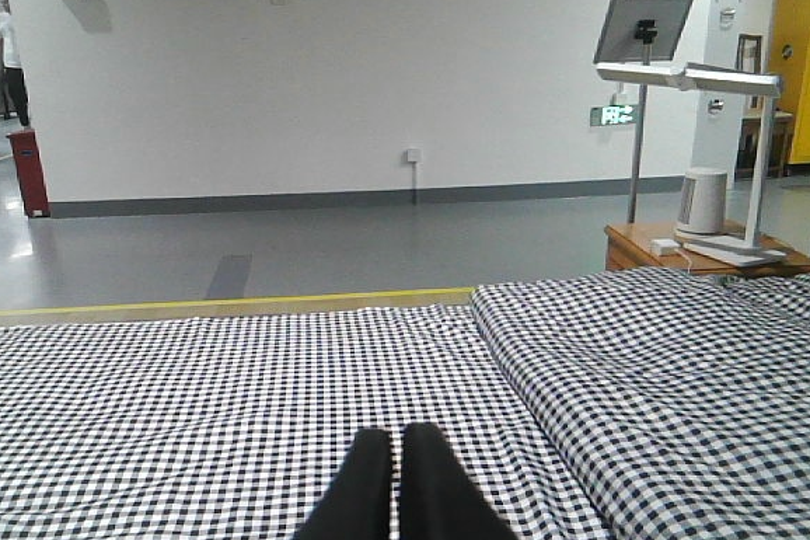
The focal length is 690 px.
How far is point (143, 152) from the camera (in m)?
4.392
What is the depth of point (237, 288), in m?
3.150
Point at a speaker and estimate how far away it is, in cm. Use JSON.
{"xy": [702, 204], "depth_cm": 192.1}
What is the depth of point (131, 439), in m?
1.021
